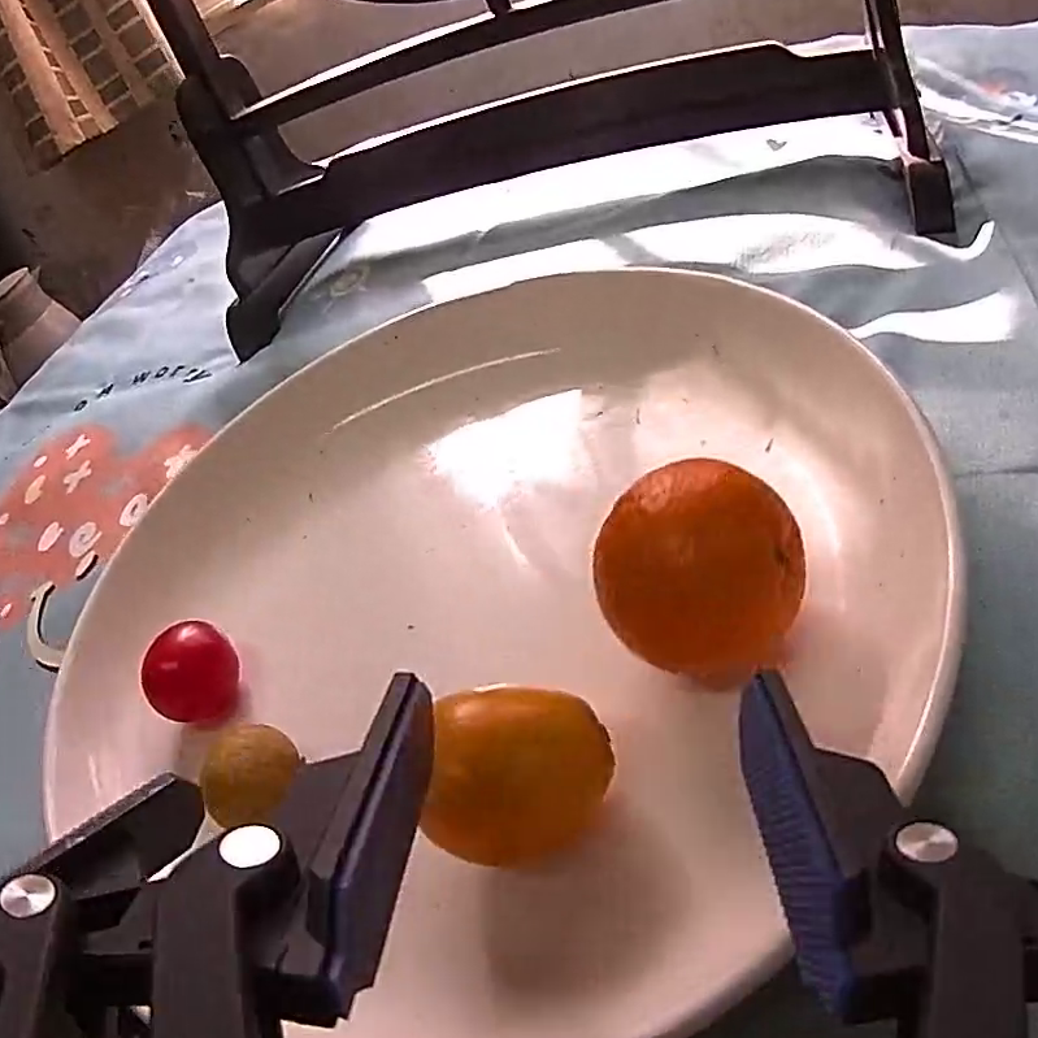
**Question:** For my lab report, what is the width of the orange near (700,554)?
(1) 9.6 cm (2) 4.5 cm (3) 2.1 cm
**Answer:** 2

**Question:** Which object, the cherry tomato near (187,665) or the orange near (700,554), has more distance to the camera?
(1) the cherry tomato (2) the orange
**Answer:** 1

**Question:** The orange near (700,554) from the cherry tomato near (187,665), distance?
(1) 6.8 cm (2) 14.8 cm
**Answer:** 2

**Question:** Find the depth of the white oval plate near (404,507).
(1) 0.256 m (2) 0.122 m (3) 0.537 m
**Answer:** 1

